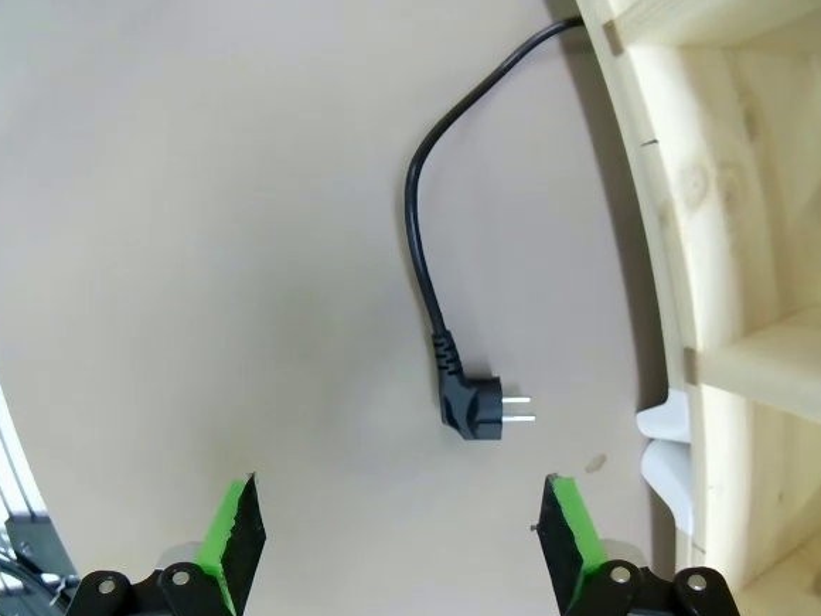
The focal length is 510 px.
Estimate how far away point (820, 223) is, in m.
0.246
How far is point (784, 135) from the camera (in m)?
0.233
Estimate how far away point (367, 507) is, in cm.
29.7
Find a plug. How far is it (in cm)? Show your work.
Location: (472, 401)
Edges: (445, 424), (483, 378)
Size in the image = sqrt((483 - 445)**2 + (424 - 378)**2) = 60 px
Actual size ~ 3.2 cm
Depth = focal length * actual size / size in the image = 510 * 3.2 / 60 = 27.2 cm
